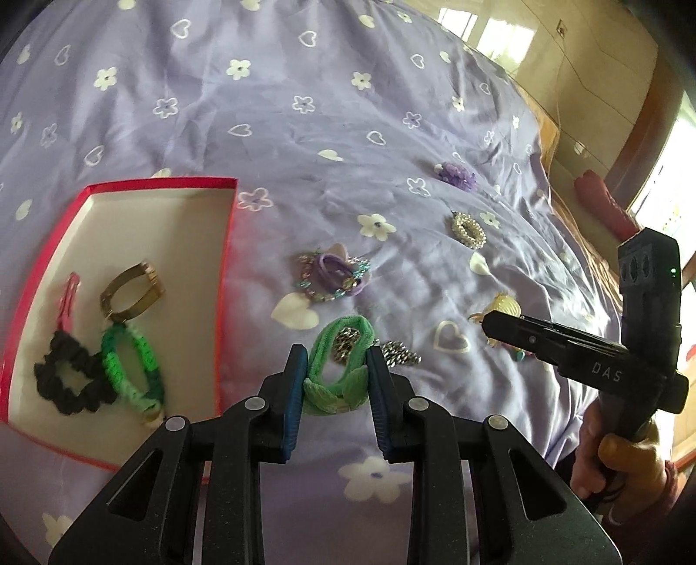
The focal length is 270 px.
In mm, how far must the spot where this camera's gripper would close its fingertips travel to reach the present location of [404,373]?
91

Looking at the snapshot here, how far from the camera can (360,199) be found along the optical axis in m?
0.323

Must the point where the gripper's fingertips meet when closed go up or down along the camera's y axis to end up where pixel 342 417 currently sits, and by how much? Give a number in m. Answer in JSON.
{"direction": "down", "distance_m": 0.054}

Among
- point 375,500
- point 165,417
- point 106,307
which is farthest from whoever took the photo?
point 106,307

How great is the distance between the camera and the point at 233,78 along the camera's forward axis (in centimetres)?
32.9

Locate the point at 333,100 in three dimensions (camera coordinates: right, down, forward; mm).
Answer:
(-4, -357, 426)

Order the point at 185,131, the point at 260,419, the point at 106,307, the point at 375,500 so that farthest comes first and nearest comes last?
the point at 185,131
the point at 106,307
the point at 375,500
the point at 260,419

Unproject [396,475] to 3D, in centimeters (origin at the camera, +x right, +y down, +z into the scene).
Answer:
(3.7, 11.4, 12.9)

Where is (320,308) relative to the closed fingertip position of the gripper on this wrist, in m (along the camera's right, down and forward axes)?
(-0.012, -0.016, 0.091)

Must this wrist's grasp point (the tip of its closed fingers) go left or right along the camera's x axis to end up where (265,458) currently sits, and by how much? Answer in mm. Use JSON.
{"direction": "left", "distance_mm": 20}

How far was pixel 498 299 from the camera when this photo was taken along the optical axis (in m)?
0.167

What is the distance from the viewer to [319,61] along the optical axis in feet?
1.247

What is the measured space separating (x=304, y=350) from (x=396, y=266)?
0.584 ft

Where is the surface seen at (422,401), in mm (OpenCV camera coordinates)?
(28, 38, 78)

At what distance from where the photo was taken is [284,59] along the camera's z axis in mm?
354

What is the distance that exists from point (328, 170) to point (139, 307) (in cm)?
28.5

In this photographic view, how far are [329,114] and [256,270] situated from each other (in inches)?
14.43

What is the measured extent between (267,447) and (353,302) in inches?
6.86

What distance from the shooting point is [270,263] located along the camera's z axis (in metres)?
0.240

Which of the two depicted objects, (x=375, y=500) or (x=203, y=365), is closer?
(x=375, y=500)

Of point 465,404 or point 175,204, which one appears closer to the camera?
point 465,404

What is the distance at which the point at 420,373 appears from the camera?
0.196m

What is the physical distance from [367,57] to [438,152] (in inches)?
10.22

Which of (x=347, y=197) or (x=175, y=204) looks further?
(x=347, y=197)

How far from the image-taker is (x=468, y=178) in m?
0.425

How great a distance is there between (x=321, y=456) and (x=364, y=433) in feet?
0.111

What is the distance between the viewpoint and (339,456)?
0.486ft
